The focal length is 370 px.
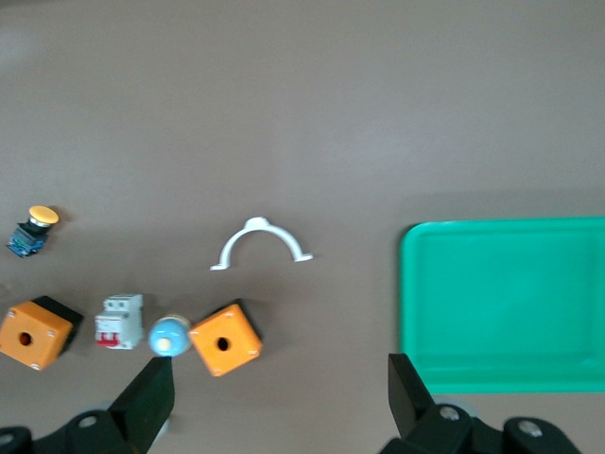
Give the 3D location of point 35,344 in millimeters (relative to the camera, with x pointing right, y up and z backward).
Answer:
(-396, -171, -533)

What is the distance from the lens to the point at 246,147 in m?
0.552

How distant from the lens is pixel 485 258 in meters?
0.555

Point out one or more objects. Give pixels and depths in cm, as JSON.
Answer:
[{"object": "white-grey circuit breaker", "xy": [117, 322], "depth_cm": 52.4}, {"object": "green tray", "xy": [500, 302], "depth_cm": 56.2}]

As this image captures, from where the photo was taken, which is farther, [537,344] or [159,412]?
[537,344]

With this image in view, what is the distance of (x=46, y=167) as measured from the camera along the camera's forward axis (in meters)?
0.569

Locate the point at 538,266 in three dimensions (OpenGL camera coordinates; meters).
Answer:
(0.356, -0.058, -0.552)

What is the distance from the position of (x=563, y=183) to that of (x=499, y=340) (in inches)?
10.06

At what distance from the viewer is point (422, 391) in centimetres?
11.8

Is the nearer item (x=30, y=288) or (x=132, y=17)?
(x=132, y=17)

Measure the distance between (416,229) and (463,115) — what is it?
181 mm

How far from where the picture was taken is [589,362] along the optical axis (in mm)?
564

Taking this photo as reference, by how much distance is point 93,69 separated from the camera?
0.548m

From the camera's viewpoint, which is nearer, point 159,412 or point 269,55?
point 159,412

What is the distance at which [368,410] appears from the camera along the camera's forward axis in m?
0.593

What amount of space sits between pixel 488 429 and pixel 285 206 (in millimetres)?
472

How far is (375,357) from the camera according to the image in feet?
1.910

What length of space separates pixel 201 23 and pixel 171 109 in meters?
0.133
